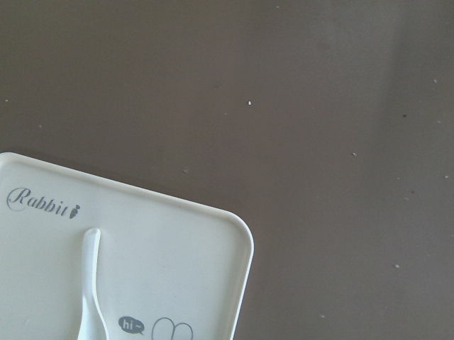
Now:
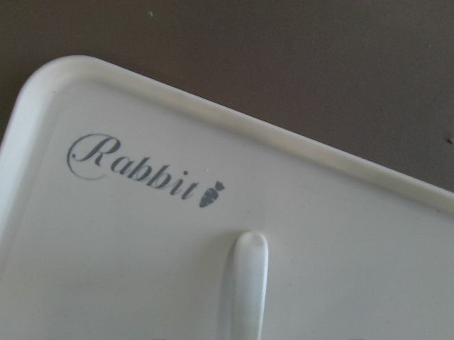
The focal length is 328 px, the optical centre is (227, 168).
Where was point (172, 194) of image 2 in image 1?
[56, 213]
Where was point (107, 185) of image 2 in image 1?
[26, 212]
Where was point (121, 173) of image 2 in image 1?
[32, 206]
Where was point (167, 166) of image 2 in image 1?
[52, 200]
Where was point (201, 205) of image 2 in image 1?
[70, 217]
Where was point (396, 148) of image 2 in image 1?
[158, 179]
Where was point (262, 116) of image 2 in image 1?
[95, 170]
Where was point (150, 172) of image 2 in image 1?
[45, 204]
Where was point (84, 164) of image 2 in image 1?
[14, 203]
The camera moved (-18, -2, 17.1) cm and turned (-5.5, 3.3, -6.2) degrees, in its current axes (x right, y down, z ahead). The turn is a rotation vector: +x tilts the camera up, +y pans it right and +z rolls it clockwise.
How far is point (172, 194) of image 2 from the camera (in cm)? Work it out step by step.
Same point in image 1: (56, 213)
Lens distortion: small
With the camera's turn undone = (56, 213) rotated by (5.5, -3.3, 6.2) degrees = (30, 162)
Parallax in x = 30 − 172 = -142 px
Pixels from centre = 30 − 227 = -197 px
Depth = (focal length × move right − pixels from centre × move ahead) ÷ parallax = (328 × (-18) − (-197) × 17.1) ÷ (-142) = (-5904 − (-3368.7)) ÷ (-142) = -2535.3 ÷ (-142) = 17.9 cm
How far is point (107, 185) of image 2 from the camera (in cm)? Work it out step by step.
Same point in image 1: (26, 212)
Lens distortion: small
With the camera's turn undone = (26, 212) rotated by (5.5, -3.3, 6.2) degrees = (-2, 158)
Parallax in x = -2 − 107 = -109 px
Pixels from centre = -2 − 227 = -229 px
Depth = (focal length × move right − pixels from centre × move ahead) ÷ parallax = (328 × (-18) − (-229) × 17.1) ÷ (-109) = (-5904 − (-3915.9)) ÷ (-109) = -1988.1 ÷ (-109) = 18.2 cm
